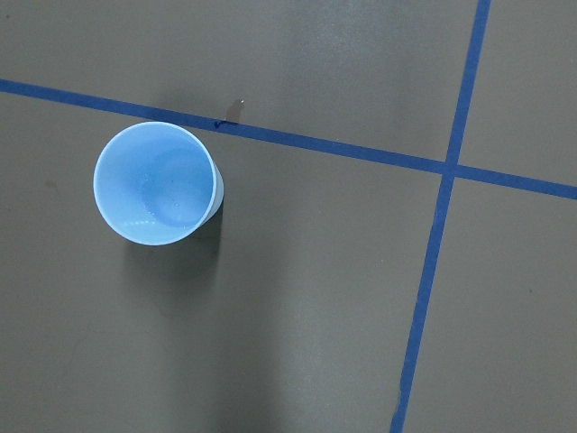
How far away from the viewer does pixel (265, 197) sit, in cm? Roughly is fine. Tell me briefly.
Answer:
Somewhere near 34 centimeters.
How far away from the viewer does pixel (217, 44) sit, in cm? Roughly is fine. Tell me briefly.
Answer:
Somewhere near 34 centimeters.
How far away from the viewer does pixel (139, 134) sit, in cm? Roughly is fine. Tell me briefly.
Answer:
Somewhere near 27 centimeters.
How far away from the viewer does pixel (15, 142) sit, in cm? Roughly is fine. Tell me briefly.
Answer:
Somewhere near 34 centimeters.
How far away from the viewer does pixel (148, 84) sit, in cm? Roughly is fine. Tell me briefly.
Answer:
Somewhere near 34 centimeters.
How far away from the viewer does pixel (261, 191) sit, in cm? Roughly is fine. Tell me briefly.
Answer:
Somewhere near 34 centimeters.
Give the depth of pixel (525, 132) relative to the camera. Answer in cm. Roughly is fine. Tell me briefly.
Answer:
Depth: 33 centimeters.
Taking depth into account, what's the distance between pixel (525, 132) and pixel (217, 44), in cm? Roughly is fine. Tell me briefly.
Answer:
About 26 centimeters.
